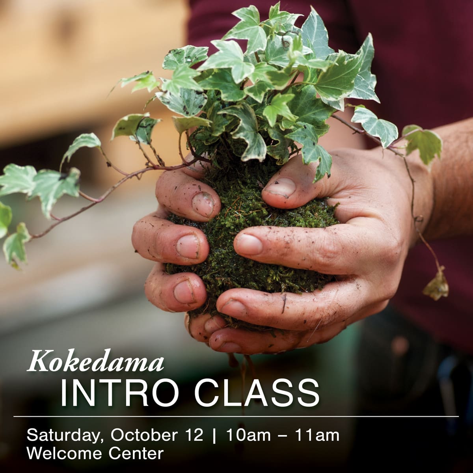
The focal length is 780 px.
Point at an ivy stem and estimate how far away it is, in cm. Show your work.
Position in the image: (111, 189)
Opposite edges: (30, 235), (209, 160)
Apparent span = sqrt((209 - 30)^2 + (235 - 160)^2) = 194 px
Physical span: about 10.7 cm
Depth = focal length * physical span / apparent span = 780 * 10.7 / 194 = 43.0 cm
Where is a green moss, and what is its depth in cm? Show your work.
Position in the image: (239, 218)
Opposite edges: (239, 324), (257, 161)
Apparent span = sqrt((257 - 239)^2 + (324 - 161)^2) = 164 px
Physical span: about 9.9 cm
Depth = focal length * physical span / apparent span = 780 * 9.9 / 164 = 47.1 cm
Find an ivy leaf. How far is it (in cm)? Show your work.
Position in the image: (365, 73)
Opposite edges: (364, 99), (369, 33)
Apparent span = sqrt((369 - 364)^2 + (99 - 33)^2) = 66 px
Physical span: about 4.0 cm
Depth = focal length * physical span / apparent span = 780 * 4.0 / 66 = 47.3 cm
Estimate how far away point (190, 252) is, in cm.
46.8
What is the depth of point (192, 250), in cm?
46.8
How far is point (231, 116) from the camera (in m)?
0.449
